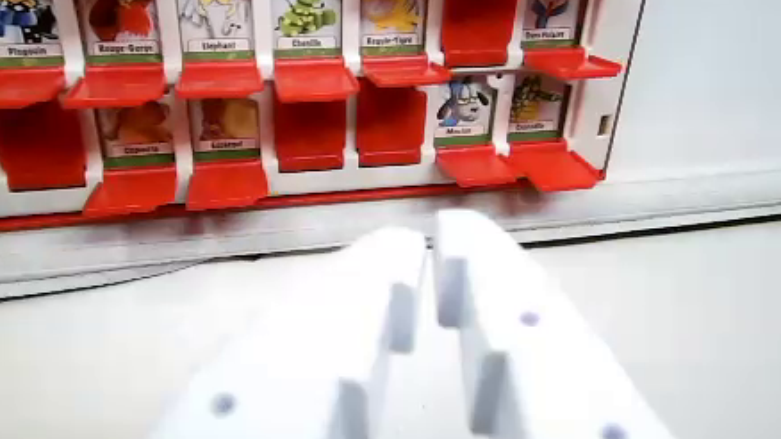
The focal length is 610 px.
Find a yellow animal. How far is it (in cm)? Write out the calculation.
Location: (389, 4)
Edges: (362, 4), (418, 4)
Span in the image = 418 − 362 = 56 px
Physical span ≈ 2.1 cm
Distance from the camera = focal length × physical span ÷ span in the image = 610 × 2.1 ÷ 56 = 22.9 cm
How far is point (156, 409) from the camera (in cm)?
23.6
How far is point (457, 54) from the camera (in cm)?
23.5
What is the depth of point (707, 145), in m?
0.29
